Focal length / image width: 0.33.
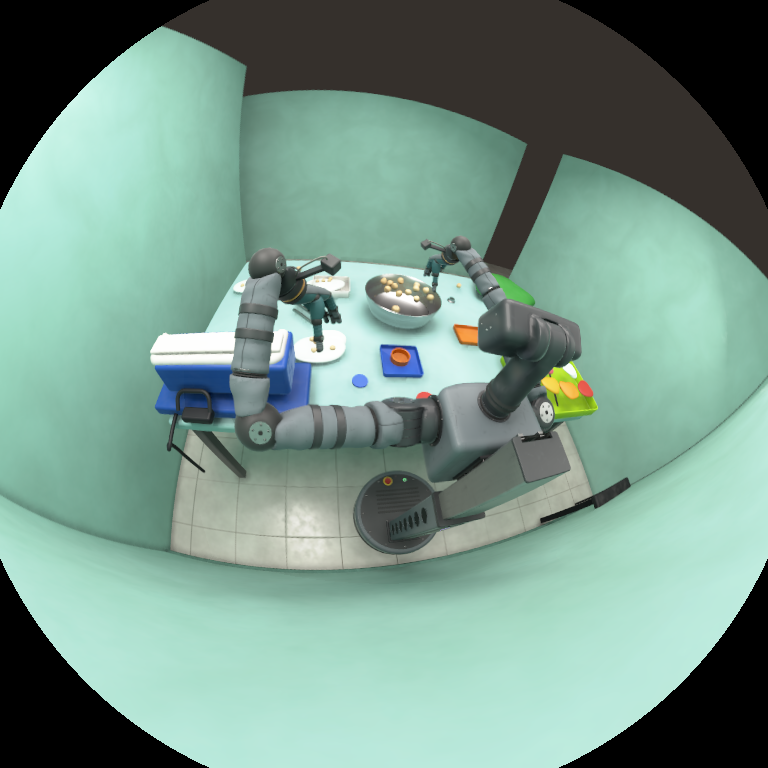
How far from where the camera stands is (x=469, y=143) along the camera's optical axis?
185.3 centimetres

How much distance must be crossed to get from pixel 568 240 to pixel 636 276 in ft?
2.860

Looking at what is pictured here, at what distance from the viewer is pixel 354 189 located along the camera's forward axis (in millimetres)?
2301

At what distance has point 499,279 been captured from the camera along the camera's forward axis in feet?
4.885

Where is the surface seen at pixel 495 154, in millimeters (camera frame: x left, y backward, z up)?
(-1326, -1934, 2730)

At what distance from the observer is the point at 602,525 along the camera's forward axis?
1.517ft

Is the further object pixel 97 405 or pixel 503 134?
pixel 503 134

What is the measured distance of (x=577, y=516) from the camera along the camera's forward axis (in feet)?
3.404

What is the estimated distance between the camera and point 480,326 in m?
0.401

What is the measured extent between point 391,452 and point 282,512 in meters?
0.765

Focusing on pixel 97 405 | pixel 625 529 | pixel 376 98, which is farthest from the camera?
pixel 376 98

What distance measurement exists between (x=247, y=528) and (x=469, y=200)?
3.841 metres

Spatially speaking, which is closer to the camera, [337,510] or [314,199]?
[337,510]

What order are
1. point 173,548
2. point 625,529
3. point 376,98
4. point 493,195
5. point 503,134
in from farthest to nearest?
point 493,195 > point 503,134 > point 376,98 > point 173,548 > point 625,529

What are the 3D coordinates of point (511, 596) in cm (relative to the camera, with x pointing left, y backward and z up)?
(-19.1, -25.1, -31.8)

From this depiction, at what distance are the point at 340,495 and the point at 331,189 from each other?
3017mm

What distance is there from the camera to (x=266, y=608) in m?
0.300

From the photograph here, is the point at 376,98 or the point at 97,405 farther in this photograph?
the point at 376,98

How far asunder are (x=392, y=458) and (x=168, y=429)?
142.1cm

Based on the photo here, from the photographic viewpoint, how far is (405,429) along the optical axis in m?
0.464

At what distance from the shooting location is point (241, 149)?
5.279ft

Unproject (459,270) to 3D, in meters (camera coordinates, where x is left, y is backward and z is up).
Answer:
(-1.098, -3.336, 1.650)

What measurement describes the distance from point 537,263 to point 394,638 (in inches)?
124.02
